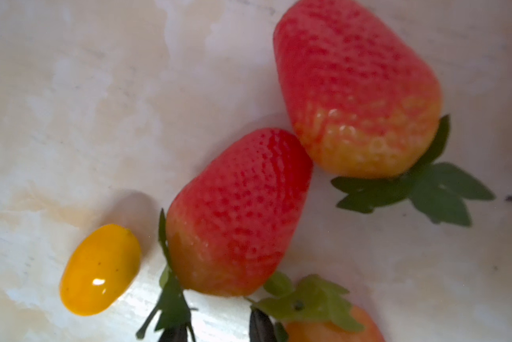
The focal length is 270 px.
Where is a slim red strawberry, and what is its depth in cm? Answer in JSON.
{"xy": [234, 213], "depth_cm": 8.5}
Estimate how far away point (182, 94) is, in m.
0.110
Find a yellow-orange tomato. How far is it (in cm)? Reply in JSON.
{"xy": [105, 261], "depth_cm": 9.8}
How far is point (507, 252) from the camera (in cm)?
10.0
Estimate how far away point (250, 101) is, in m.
0.107
